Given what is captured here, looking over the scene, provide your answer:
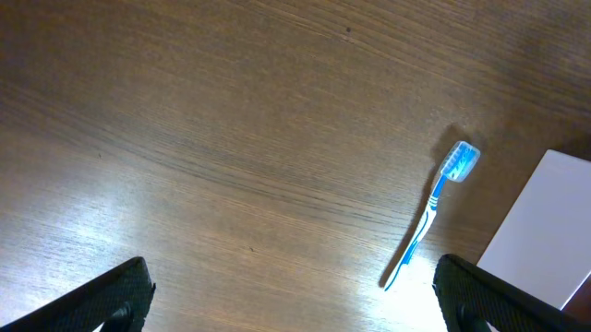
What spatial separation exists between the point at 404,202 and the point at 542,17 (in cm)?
19.7

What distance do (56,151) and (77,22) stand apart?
0.13 m

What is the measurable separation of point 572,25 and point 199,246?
1.330 feet

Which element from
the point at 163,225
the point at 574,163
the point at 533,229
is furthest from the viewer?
the point at 163,225

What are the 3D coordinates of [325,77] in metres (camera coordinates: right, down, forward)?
(0.026, -0.080, 0.269)

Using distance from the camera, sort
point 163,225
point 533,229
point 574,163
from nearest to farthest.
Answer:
point 574,163 < point 533,229 < point 163,225

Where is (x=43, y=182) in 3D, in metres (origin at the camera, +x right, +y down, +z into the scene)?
(-0.263, 0.016, 0.308)

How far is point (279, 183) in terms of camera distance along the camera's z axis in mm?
303

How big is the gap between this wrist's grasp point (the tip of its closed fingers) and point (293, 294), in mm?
277

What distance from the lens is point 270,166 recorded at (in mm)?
297

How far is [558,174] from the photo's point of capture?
26.3 cm

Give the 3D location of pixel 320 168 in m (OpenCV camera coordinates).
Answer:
(0.024, 0.002, 0.297)

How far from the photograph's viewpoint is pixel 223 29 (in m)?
0.26

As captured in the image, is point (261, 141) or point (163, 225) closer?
point (261, 141)

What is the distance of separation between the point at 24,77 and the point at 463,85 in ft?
1.32

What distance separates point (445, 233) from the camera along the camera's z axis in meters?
0.32

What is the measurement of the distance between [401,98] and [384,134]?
0.117ft

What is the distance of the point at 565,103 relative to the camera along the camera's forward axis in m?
0.27

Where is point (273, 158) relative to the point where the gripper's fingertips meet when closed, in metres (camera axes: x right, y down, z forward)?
(-0.021, -0.042, 0.199)

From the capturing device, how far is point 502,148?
286mm

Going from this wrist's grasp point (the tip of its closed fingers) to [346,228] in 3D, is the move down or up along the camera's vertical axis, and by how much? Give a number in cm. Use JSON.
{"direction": "down", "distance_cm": 3.2}

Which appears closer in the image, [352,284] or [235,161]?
[235,161]

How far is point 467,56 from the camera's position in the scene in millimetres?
261

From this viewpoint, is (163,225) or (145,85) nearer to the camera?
(145,85)

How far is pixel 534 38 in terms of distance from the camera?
25.5 cm

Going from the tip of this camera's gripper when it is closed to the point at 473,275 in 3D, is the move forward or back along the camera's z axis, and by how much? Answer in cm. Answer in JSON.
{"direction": "back", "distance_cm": 1.8}

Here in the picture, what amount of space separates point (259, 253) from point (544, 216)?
27.5cm
